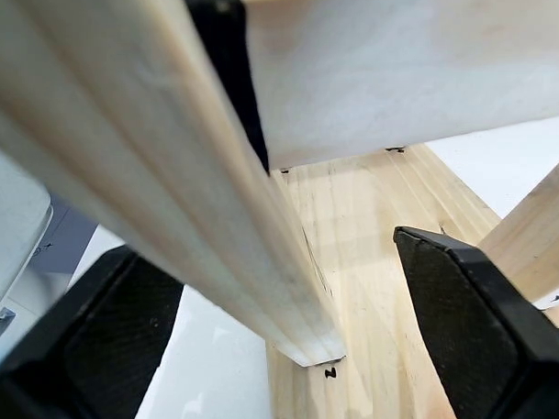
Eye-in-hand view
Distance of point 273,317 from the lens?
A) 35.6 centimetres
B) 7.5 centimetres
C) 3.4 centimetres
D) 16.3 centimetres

B

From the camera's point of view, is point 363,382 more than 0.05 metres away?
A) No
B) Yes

B

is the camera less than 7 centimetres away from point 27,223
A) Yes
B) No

B

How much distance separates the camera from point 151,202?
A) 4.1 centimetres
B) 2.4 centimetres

A

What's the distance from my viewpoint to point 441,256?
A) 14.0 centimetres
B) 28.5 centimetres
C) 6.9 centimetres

C

